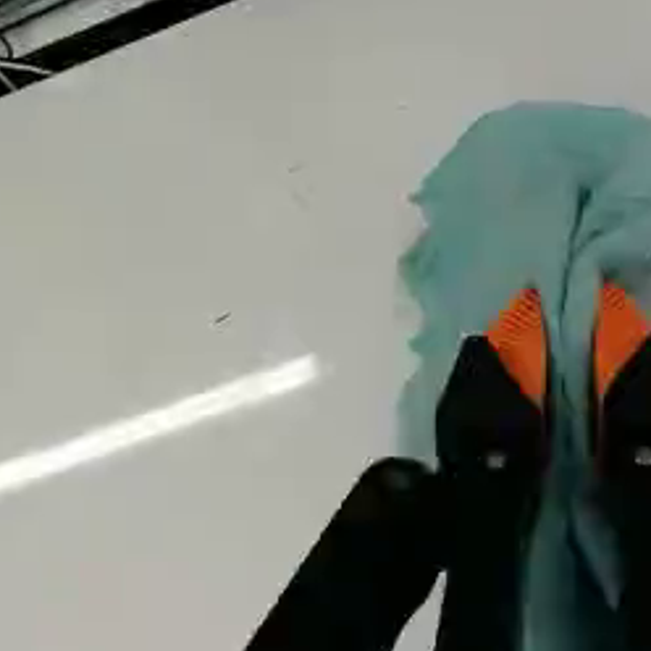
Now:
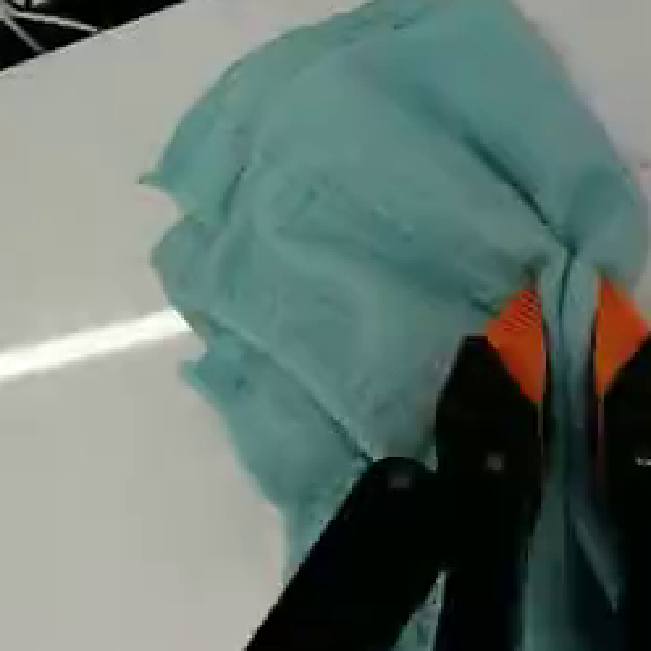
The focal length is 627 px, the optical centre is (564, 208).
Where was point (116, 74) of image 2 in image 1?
[72, 95]
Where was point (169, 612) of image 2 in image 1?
[100, 397]
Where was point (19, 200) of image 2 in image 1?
[1, 180]
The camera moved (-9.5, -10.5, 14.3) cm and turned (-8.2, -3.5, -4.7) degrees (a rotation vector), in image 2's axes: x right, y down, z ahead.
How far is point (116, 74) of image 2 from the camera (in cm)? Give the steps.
Match in image 1: (72, 95)
Lens distortion: small
With the camera's turn undone = (72, 95) rotated by (8.2, 3.5, 4.7) degrees = (127, -32)
Disparity in y = -32 - 74 = -106 px
Pixels from centre = -32 - 208 = -240 px
Depth = (focal length × move down - pixels from centre × move ahead) / disparity = (627 × (-10.5) - (-240) × 14.3) / (-106) = (-6583.5 - (-3432)) / (-106) = -3151.5 / (-106) = 29.7 cm
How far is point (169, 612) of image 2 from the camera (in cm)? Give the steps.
Match in image 1: (100, 397)
Lens distortion: too large to triangulate
Depth by eye ≈ 20.8 cm
